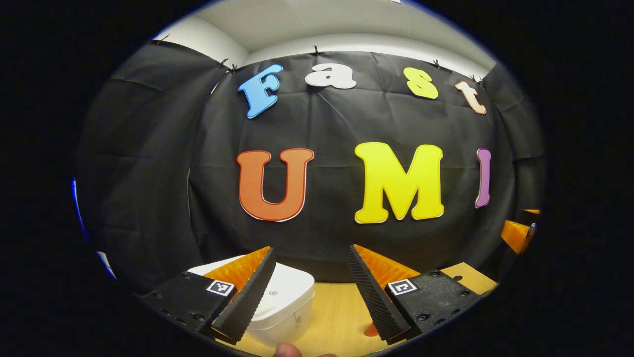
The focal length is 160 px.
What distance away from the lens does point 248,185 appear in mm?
553

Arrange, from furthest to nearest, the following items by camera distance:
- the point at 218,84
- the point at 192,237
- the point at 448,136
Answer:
1. the point at 218,84
2. the point at 192,237
3. the point at 448,136

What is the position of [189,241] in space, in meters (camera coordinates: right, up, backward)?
(-0.576, -0.298, -0.504)

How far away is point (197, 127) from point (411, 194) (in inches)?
38.71

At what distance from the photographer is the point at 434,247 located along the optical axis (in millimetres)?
436

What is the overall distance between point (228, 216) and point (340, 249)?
44.3 cm

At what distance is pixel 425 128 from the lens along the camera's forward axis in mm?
457

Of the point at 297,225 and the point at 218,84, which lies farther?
the point at 218,84

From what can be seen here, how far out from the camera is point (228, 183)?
556 mm

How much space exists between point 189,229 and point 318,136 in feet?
2.374

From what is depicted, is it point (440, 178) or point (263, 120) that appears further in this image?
point (263, 120)

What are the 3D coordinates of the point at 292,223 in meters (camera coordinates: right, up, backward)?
(-0.081, -0.156, -0.528)

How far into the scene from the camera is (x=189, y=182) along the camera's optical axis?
1.808 feet

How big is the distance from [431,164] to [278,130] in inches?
23.43

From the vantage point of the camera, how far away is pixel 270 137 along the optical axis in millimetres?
579

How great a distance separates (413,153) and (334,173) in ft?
0.980

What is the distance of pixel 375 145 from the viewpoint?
0.502 m

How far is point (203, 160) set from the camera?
21.86 inches

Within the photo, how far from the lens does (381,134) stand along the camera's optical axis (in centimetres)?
50.6

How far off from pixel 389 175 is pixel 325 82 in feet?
1.675

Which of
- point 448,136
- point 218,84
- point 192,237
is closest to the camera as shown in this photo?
point 448,136

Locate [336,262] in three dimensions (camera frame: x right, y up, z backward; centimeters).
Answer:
(7.3, -31.9, -50.2)

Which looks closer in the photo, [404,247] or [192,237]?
[404,247]
